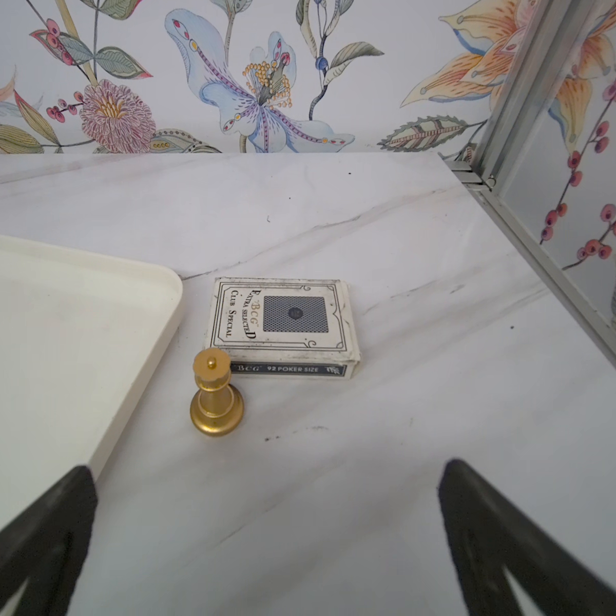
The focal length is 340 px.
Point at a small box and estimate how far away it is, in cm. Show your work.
Pixel: (282, 328)
Opposite edges: (208, 326), (354, 329)
Apparent span = √((354 - 208)² + (329 - 326)²) = 146 px
Physical span ≈ 9.0 cm
Depth = focal length · physical span / apparent span = 340 · 9.0 / 146 = 21.0 cm
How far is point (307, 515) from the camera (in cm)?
16.0
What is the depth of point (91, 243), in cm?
30.2
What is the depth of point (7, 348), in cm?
21.1
